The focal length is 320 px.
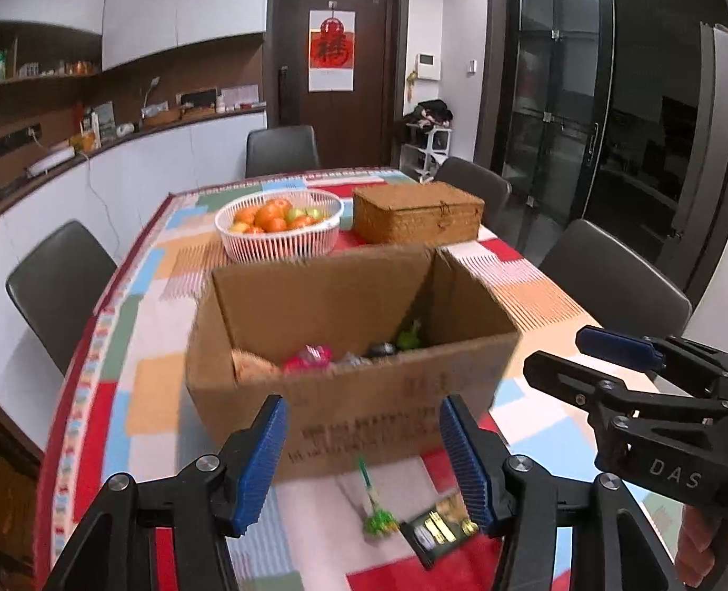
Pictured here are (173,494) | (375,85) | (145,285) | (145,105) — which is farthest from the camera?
(375,85)

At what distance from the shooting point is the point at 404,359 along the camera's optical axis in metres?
0.189

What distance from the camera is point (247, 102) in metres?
1.725

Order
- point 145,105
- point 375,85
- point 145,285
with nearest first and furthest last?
point 145,285 < point 145,105 < point 375,85

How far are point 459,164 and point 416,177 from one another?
1.328m

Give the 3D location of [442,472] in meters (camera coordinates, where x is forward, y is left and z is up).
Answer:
(0.272, -0.077, -0.169)

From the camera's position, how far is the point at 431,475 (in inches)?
10.60

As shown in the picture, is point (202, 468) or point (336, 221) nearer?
point (202, 468)

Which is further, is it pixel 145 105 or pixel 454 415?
pixel 145 105

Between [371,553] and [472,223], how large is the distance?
0.632m

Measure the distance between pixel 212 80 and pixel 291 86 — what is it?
58.1cm

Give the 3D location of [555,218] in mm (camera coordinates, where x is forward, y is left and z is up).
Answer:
(1477, -1014, 426)

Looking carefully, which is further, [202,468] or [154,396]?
[154,396]

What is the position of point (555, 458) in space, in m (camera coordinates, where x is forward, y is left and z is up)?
(0.273, -0.209, -0.172)

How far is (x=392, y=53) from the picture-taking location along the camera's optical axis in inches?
74.87

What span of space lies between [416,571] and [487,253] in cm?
58.7

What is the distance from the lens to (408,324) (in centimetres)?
37.1

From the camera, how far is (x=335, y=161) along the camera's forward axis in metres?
2.387

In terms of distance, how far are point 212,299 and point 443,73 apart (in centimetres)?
244.9

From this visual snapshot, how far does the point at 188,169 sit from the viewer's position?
164.5 centimetres

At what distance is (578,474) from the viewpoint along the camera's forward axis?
0.252 meters

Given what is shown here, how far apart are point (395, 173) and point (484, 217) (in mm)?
481

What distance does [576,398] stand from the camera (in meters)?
0.107
